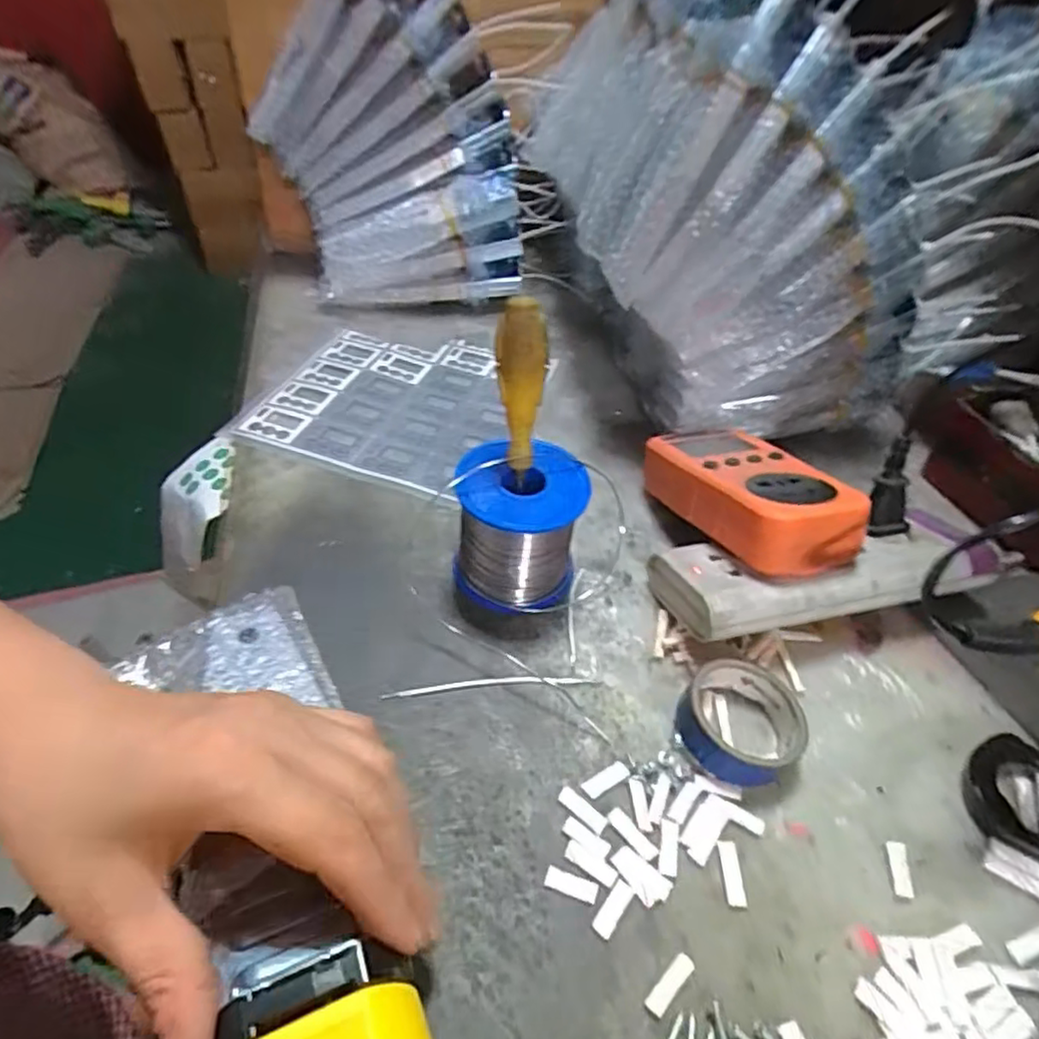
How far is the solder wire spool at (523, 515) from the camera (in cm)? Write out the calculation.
Edge pixels: (536, 439), (535, 610)
Real size ~ 8.8 cm
Size in pixels = sqrt((536 - 535)**2 + (610 - 439)**2) = 171 px
Focal length ~ 650 px
Depth = focal length * real size / size in pixels = 650 * 8.8 / 171 = 33.5 cm
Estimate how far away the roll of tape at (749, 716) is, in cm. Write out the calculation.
Edge pixels: (673, 723), (808, 724)
Real size ~ 6.0 cm
Size in pixels = sqrt((808 - 673)**2 + (724 - 723)**2) = 135 px
Depth = focal length * real size / size in pixels = 650 * 6.0 / 135 = 28.9 cm
